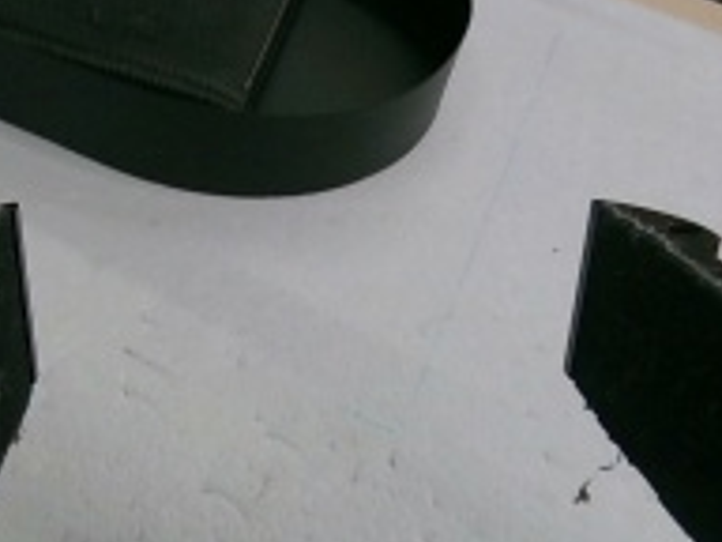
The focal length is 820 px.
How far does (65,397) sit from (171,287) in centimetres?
4.1

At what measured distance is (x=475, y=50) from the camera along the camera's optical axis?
311 mm

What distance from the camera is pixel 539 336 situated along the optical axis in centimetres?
22.3

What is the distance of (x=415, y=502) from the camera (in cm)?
17.9

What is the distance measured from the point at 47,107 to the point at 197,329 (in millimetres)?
77

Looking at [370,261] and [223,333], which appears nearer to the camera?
[223,333]

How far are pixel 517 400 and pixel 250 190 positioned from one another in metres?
0.09

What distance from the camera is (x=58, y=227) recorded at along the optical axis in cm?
20.5

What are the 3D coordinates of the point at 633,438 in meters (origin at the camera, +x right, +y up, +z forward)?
(0.033, -0.021, 0.106)

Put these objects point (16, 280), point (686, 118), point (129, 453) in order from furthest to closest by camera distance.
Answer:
point (686, 118), point (129, 453), point (16, 280)

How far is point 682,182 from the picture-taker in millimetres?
285

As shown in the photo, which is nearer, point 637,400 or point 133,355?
point 637,400

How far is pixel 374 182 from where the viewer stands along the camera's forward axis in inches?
9.75

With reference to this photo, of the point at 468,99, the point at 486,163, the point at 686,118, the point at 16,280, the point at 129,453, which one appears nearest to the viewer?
the point at 16,280

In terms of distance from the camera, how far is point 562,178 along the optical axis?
0.889 feet

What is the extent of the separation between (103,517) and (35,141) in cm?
11.6

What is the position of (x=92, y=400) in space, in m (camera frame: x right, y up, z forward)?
(-0.060, -0.029, 0.174)

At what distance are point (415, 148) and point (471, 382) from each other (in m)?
0.09

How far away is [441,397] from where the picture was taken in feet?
0.66

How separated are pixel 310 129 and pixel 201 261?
0.04m

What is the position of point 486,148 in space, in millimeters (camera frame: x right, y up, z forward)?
(39, 39, 271)

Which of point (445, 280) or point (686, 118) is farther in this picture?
point (686, 118)

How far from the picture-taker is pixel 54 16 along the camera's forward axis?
0.781 ft
